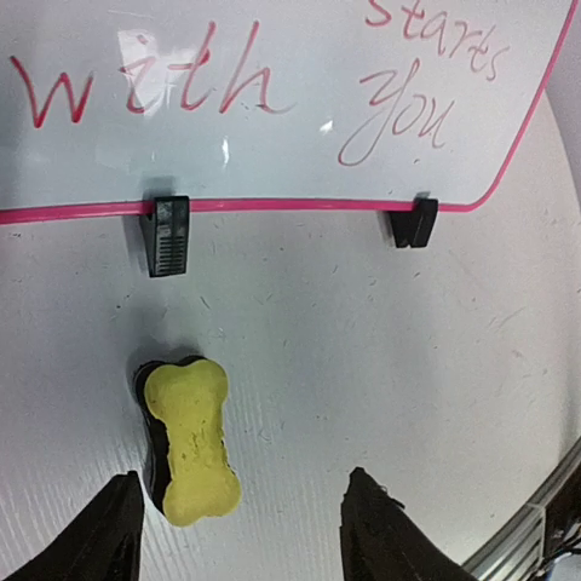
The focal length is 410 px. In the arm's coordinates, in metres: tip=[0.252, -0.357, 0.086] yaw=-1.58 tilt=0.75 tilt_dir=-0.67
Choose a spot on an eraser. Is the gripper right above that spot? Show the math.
Eraser: at (189, 441)
Where the gripper would land: (157, 429)
Error right in the image ≈ 0.012 m
Error up in the image ≈ -0.005 m
Image right, in the arm's axes = (cos(yaw), sin(yaw)) = (cos(-1.58), sin(-1.58)) = (-0.009, -1.000)
Image up, in the arm's axes = (-sin(yaw), cos(yaw)) = (1.000, -0.009)
Move = error right · image right + error up · image up = 0.012 · (-0.009, -1.000) + (-0.005) · (1.000, -0.009) = (-0.005, -0.012) m
Goal = tip + move = (0.252, -0.357) + (-0.005, -0.012) = (0.247, -0.369) m
Length of the move = √((-0.005)² + (-0.012)²) = 0.013 m
Lined up (within 0.02 m)? 0.013 < 0.02, so yes
